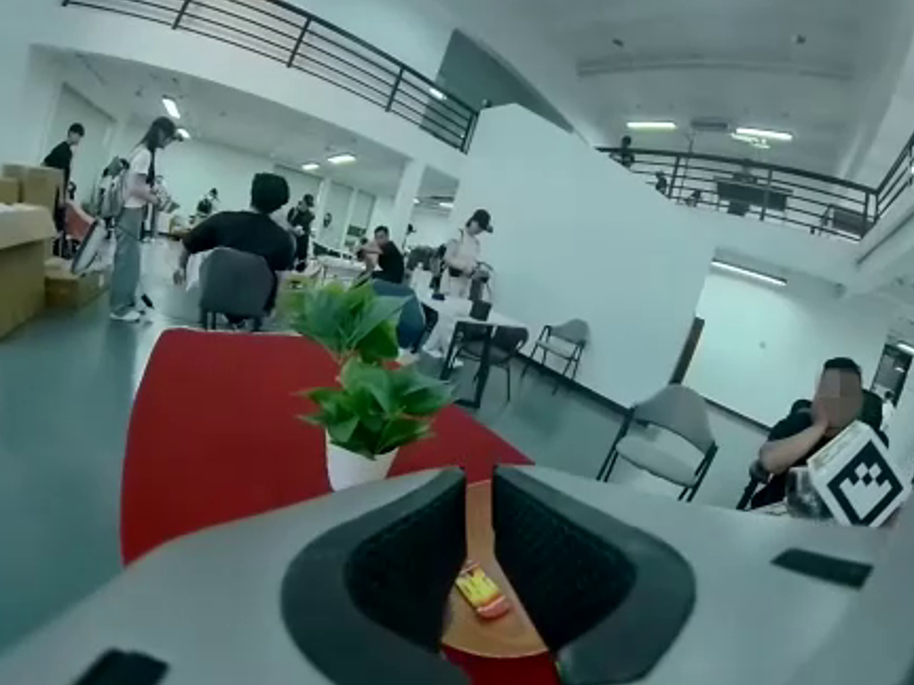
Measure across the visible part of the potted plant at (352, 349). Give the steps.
Real size ~ 24.3 cm
Edges: (326, 286), (396, 452)
Size in the image = sqrt((396 - 326)**2 + (452 - 286)**2) = 180 px
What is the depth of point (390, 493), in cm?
8.6
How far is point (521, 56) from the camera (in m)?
4.51
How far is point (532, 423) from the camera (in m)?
2.62
